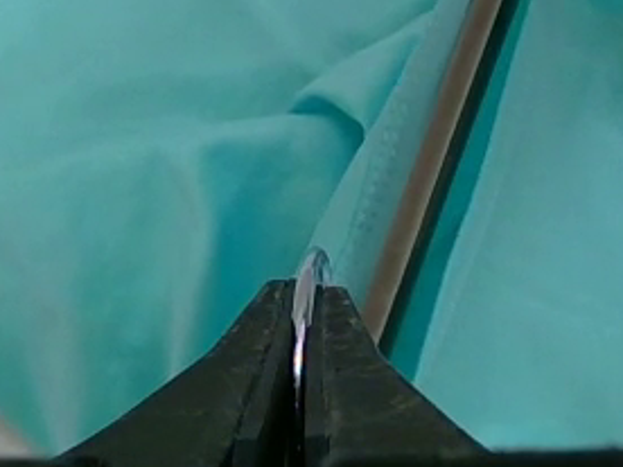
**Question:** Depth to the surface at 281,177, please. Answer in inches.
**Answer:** It's roughly 12.5 inches from the lens.

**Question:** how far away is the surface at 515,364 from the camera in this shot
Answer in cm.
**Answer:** 30.2 centimetres.

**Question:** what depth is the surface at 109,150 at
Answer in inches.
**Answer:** Estimated at 12.7 inches.

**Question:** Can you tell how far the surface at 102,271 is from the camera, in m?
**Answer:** The camera is 0.321 metres from the surface at 102,271.

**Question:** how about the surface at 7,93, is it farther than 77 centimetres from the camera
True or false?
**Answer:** False

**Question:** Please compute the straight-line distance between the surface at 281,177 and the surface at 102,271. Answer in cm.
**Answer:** Estimated: 7.3 centimetres.

